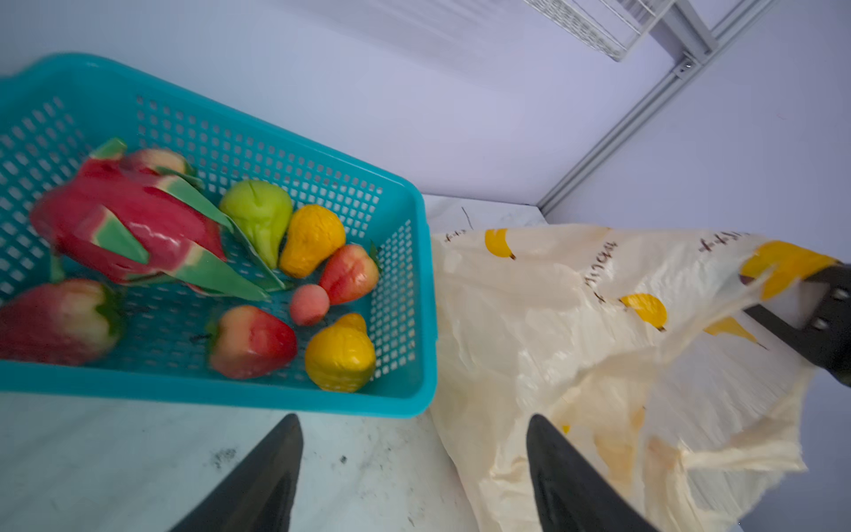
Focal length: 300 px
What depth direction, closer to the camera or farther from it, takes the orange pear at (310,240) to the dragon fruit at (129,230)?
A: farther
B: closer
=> B: closer
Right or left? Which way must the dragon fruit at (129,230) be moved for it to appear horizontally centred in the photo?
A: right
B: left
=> A: right
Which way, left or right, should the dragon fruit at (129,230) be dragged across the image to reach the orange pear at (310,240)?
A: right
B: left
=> A: right
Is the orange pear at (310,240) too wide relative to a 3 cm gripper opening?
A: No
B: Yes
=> B: Yes
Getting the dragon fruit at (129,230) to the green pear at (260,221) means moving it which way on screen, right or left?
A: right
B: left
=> A: right
